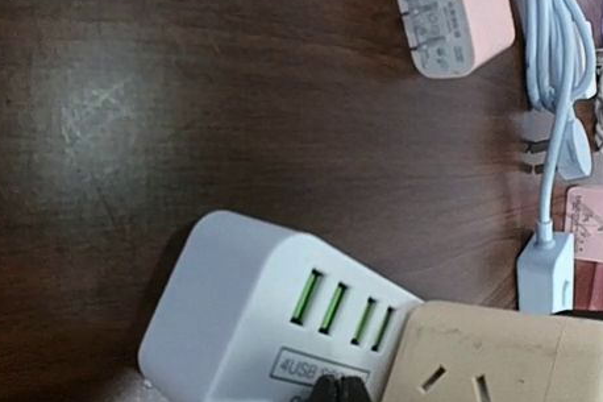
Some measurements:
Measured against the cube near x=508, y=389, does the white strip sit left or right in the frame? -> left
As seen in the frame, should the cube near x=508, y=389 be carried up or down to reach the white strip? -> up
